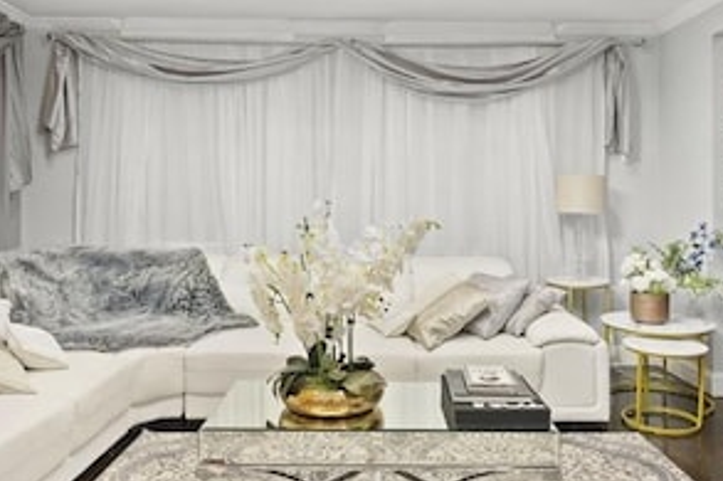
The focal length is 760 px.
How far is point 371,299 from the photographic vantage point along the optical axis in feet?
8.37

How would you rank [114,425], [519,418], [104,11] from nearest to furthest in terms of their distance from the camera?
[519,418] < [114,425] < [104,11]

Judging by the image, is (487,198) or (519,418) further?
(487,198)

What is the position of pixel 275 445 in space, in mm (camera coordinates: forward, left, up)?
(2432, 267, -636)

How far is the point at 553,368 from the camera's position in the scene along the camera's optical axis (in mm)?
3824

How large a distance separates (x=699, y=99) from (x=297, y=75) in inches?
104

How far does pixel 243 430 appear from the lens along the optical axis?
96.8 inches

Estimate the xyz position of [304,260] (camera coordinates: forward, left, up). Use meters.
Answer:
(2.58, 0.19, -0.06)

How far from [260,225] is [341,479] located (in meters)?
2.45

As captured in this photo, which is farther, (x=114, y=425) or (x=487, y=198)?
(x=487, y=198)

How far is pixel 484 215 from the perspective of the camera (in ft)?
17.2

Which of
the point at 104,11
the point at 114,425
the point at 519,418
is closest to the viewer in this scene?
the point at 519,418

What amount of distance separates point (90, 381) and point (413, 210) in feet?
8.44

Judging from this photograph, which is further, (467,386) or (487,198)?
(487,198)

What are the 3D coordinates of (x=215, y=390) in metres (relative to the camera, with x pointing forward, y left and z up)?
(3.92, 0.73, -0.75)

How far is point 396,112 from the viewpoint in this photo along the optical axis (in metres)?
5.21

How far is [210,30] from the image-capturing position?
16.8 feet

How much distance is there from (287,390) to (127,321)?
6.09ft

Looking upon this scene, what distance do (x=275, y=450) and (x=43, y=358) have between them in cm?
159

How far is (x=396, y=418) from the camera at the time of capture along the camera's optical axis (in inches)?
103

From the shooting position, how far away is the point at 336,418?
255cm

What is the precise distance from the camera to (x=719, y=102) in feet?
14.7

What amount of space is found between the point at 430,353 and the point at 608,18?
8.92 ft
